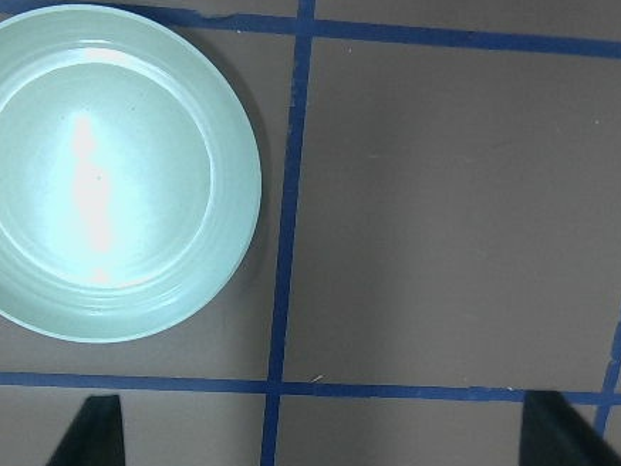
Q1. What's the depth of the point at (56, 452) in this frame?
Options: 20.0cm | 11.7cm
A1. 11.7cm

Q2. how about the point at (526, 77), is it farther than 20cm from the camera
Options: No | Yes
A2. Yes

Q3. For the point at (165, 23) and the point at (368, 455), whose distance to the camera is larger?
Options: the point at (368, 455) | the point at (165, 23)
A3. the point at (368, 455)

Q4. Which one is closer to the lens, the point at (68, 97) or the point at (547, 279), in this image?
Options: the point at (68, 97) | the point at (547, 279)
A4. the point at (68, 97)

